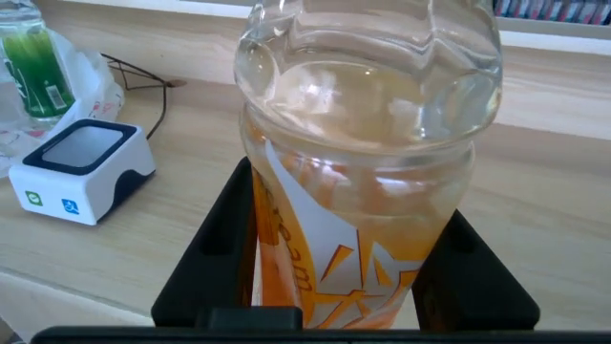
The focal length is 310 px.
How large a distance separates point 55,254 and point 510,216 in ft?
1.682

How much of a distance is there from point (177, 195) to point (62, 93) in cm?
30.8

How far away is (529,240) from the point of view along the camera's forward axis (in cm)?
36.0

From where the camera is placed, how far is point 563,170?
0.472 meters

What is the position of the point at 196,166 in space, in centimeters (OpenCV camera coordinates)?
(-15.1, -0.8, 44.2)

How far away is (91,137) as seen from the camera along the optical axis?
37.0cm

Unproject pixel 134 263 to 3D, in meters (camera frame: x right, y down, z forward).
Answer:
(-0.168, 0.090, 0.309)

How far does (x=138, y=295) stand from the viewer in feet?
0.929

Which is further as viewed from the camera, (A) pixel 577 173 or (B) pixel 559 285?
(A) pixel 577 173

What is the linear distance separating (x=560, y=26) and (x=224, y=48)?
0.559 metres

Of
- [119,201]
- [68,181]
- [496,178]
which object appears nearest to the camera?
[68,181]

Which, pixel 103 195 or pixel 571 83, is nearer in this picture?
pixel 103 195

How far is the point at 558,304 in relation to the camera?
299 millimetres

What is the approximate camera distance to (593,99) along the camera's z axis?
503 millimetres

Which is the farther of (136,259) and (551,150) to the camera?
(551,150)

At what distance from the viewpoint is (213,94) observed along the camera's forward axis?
0.646 metres

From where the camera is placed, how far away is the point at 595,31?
0.392 metres

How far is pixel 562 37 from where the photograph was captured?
0.382 metres

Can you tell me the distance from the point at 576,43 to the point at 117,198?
579 millimetres

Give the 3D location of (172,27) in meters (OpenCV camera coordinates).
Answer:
(-0.274, -0.303, 0.650)

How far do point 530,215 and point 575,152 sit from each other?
224mm

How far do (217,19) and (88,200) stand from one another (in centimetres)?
44.6

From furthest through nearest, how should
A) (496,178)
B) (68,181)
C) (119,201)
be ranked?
(496,178) → (119,201) → (68,181)
